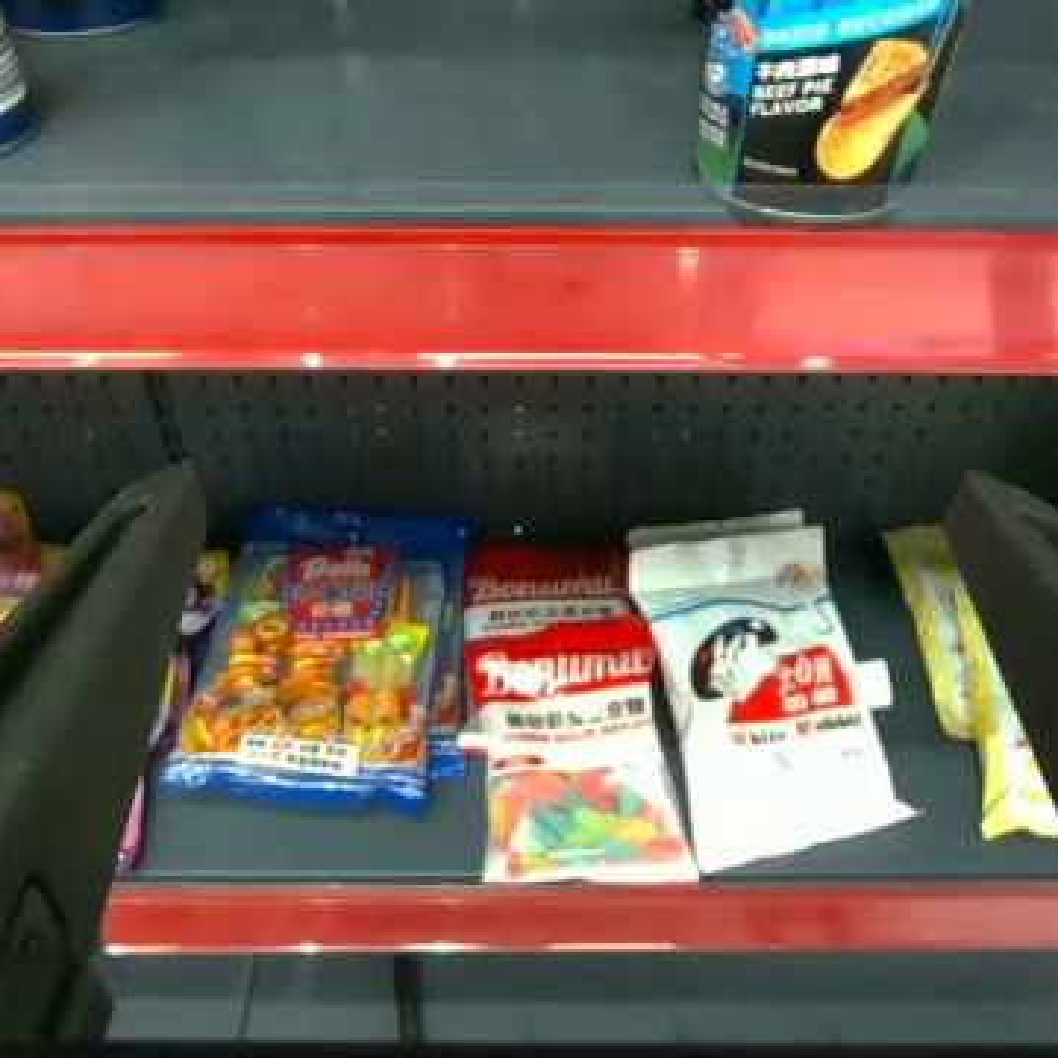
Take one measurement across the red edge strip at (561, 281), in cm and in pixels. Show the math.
Physical span: about 3.8 cm
Edges: (561, 231), (561, 369)
Apparent span = 369 - 231 = 138 px
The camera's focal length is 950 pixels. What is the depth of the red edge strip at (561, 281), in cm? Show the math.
Depth = focal length * physical span / apparent span = 950 * 3.8 / 138 = 26.2 cm
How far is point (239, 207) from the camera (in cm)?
26.6
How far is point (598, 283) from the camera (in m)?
0.268
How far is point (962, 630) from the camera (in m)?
0.654
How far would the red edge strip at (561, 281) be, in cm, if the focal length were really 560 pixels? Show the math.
Depth = focal length * physical span / apparent span = 560 * 3.8 / 138 = 15.4 cm
